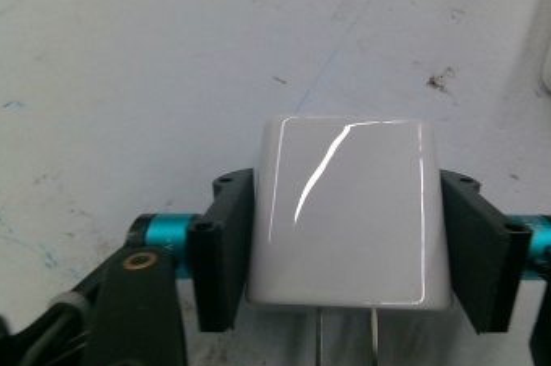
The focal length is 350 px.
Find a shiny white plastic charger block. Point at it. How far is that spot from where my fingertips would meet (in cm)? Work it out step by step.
Where the fingertips would meet: pixel (343, 212), depth: about 11.2 cm
Shiny white plastic charger block: pixel (350, 246), depth: about 8.1 cm
Ahead = object depth - fingertip depth = 8.1 - 11.2 = -3.1 cm
Right of the fingertips: about -0.1 cm
Down from the fingertips: about 0.6 cm
Total distance = sqrt(ahead^2 + right^2 + down^2) = sqrt((-3.1)^2 + (-0.1)^2 + 0.6^2) = 3.2 cm
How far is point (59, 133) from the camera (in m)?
0.12
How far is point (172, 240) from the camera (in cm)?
7.6
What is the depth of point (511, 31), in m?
0.14
